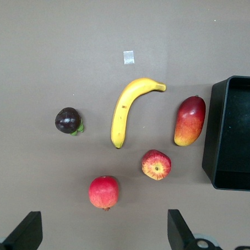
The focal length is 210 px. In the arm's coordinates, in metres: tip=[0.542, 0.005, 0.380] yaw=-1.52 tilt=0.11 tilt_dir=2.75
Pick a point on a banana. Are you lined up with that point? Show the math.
Banana: at (123, 110)
Spot straight below the gripper: (122, 132)
Gap right in the picture ≈ 0.004 m
Gap up in the picture ≈ 0.053 m
Picture right, in the arm's axes = (cos(yaw), sin(yaw)) = (cos(-1.52), sin(-1.52)) = (0.051, -0.999)
Picture up, in the arm's axes = (-sin(yaw), cos(yaw)) = (0.999, 0.051)
Move = gap right × picture right + gap up × picture up = 0.004 × (0.051, -0.999) + 0.053 × (0.999, 0.051) = (0.053, -0.001) m
Goal = tip + move = (0.542, 0.005) + (0.053, -0.001) = (0.595, 0.004) m
Distance to move = √(0.053² + (-0.001)²) = 0.053 m
Lined up (within 0.02 m)? 0.053 ≥ 0.02, so no
